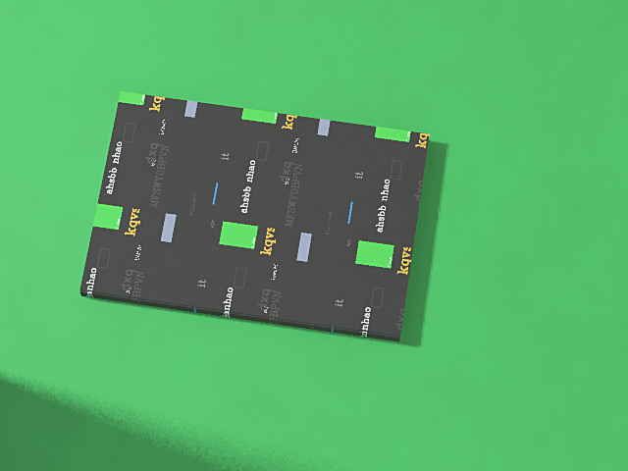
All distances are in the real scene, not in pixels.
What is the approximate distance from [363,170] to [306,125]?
0.154ft

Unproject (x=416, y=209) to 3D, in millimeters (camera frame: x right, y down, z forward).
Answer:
(63, -16, 1183)

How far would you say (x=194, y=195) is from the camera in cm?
118.6

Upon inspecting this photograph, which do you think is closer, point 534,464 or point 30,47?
point 534,464

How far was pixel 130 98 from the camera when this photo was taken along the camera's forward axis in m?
1.209

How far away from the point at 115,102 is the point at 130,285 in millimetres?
127

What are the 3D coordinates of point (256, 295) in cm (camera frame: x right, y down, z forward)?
(-3.5, 3.7, 116.4)

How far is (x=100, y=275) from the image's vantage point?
46.01 inches

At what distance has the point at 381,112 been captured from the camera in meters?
1.216

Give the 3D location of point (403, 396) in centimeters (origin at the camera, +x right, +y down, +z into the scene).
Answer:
(5.4, 9.7, 115.1)

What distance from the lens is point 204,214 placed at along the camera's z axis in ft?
3.878

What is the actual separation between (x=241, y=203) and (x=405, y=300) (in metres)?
0.118

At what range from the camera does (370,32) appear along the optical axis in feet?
4.051

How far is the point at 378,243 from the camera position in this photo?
117.5cm

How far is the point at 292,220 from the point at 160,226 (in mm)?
82

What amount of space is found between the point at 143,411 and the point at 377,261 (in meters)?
0.169

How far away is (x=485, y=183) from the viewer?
119.9cm

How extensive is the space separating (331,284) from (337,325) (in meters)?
0.027

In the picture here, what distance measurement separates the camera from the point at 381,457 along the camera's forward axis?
1138mm
